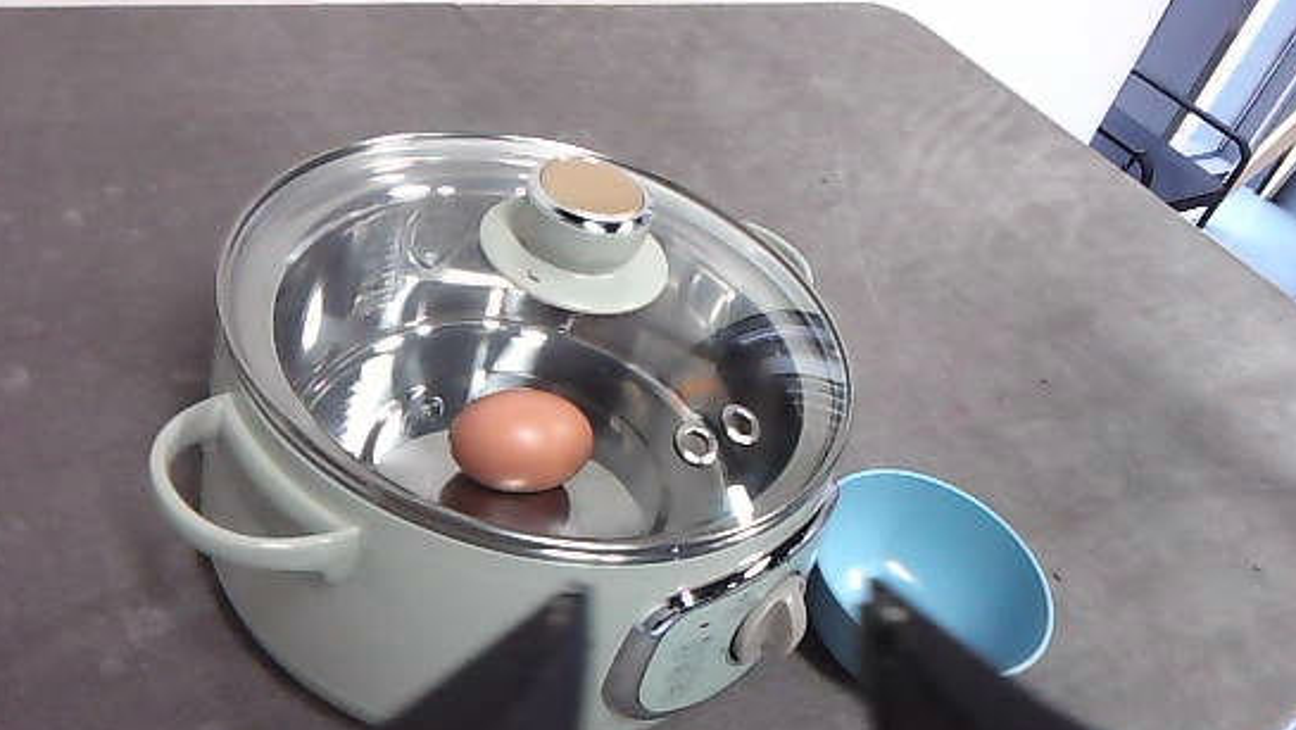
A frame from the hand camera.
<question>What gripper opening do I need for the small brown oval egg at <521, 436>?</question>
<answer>62 millimeters</answer>
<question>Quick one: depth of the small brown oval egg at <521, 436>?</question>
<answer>459 millimeters</answer>
